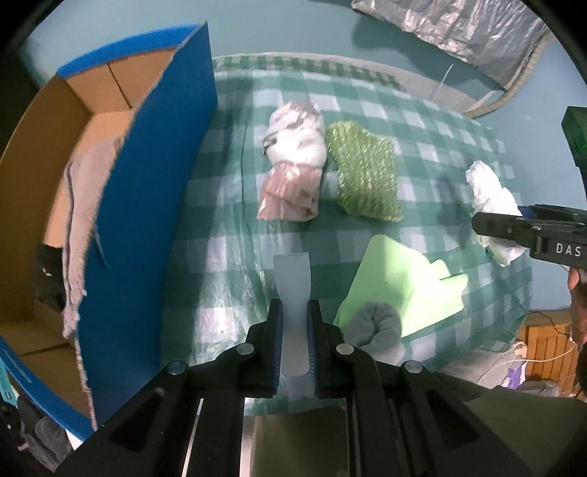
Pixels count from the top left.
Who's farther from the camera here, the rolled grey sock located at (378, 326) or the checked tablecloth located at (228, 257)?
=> The checked tablecloth
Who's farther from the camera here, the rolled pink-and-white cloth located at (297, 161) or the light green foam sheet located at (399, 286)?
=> The light green foam sheet
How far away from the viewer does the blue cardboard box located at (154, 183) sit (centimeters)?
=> 12.3 centimeters
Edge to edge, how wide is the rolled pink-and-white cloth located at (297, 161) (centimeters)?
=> 4.9 centimeters
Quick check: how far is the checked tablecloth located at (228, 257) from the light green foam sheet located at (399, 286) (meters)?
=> 0.164 meters
